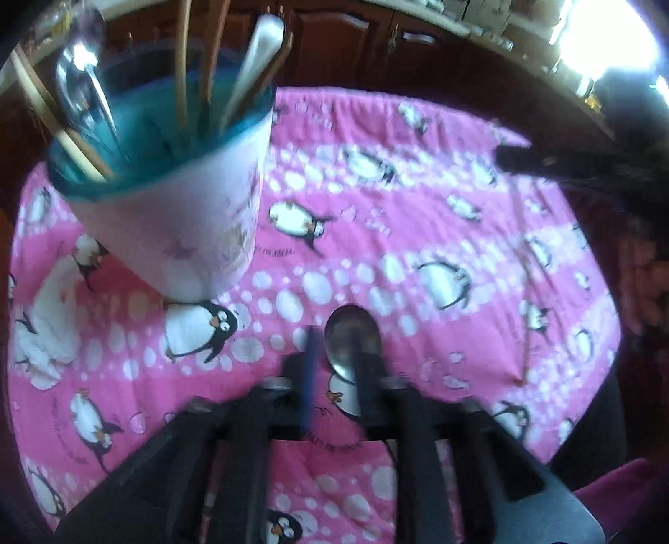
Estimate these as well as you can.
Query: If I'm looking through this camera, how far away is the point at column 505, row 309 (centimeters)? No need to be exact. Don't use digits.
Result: nineteen centimetres
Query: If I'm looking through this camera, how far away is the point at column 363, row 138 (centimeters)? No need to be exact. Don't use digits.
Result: twenty-six centimetres
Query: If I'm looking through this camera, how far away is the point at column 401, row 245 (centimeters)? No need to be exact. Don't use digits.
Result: twenty-one centimetres
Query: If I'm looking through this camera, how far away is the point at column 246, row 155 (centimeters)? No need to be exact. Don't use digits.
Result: nine centimetres
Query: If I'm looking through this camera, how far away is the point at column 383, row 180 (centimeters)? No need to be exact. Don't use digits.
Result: twenty-five centimetres
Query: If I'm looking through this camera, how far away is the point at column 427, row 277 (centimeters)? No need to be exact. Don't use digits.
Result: twenty centimetres
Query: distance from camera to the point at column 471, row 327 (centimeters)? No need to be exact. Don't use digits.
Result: eighteen centimetres
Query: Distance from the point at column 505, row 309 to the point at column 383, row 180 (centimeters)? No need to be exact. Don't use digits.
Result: eighteen centimetres
